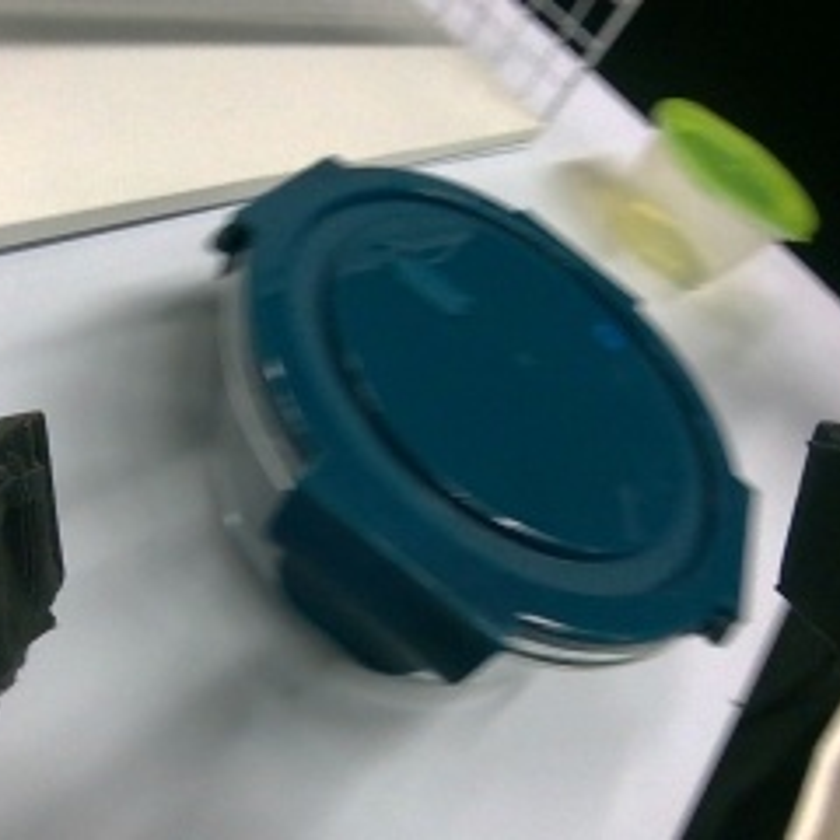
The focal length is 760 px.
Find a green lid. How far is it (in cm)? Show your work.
Pixel: (733, 166)
Edge pixels: (651, 114), (817, 218)
Size in the image = sqrt((817 - 651)^2 + (218 - 114)^2) = 196 px
Actual size ≈ 10.9 cm
Distance = focal length * actual size / size in the image = 760 * 10.9 / 196 = 42.3 cm
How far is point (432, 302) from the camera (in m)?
0.192
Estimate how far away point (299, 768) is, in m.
0.178
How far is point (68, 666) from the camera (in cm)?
16.8
